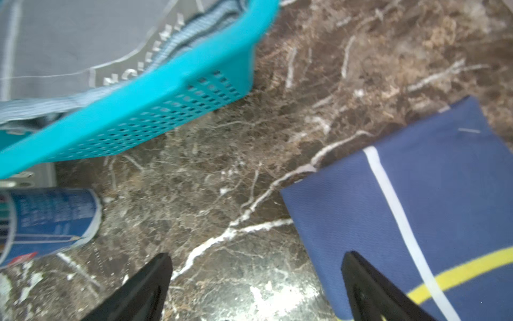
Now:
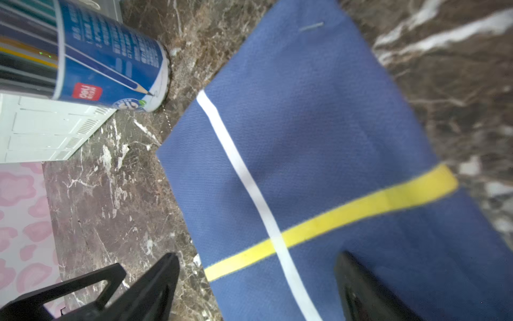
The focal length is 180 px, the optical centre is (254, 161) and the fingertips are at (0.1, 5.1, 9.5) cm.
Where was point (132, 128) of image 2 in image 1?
[51, 257]
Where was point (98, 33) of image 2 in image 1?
[44, 213]
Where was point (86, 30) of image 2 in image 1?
[34, 215]
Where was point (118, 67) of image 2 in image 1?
[57, 231]
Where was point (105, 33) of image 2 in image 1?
[50, 210]
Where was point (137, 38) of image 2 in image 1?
[75, 201]
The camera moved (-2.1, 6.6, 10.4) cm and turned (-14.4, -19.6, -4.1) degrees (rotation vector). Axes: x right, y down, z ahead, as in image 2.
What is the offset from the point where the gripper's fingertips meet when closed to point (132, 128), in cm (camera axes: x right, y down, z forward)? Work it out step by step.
Match in image 1: (51, 257)
Lens distortion: small, but non-square pixels can throw off triangulation
Estimated depth ≈ 22.1 cm
Right of the camera ≈ -15.0 cm
Down from the camera ≈ -3.7 cm
From the fingertips = (right, down, depth) − fingertips = (-15.0, -3.7, 22.1) − (0.1, 5.1, 9.5) = (-15.1, -8.8, 12.6) cm
Between the fingers? no
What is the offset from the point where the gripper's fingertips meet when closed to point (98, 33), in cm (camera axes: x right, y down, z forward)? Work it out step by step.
Match in image 1: (44, 213)
Lens distortion: small, but non-square pixels can throw off triangulation
Estimated depth ≈ 12.5 cm
Right of the camera ≈ -10.9 cm
Down from the camera ≈ -8.3 cm
From the fingertips = (right, down, depth) − fingertips = (-10.9, -8.3, 12.5) − (0.1, 5.1, 9.5) = (-11.0, -13.4, 3.0) cm
Between the fingers? no
